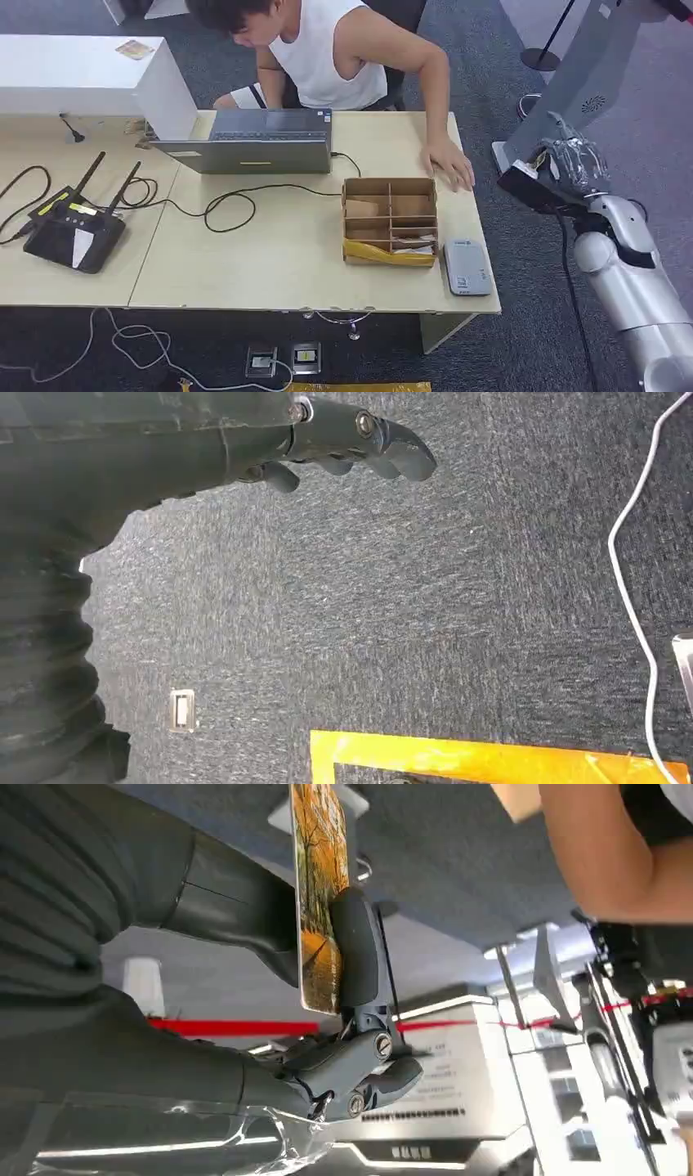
estimated depth of pixel <628, 1106>: 1.5 metres
estimated depth of pixel <626, 1100>: 1.5 metres
pixel <579, 980> depth from viewpoint: 1.7 metres
3D dist pixel <211, 1028> to pixel <628, 1106>: 1.7 metres
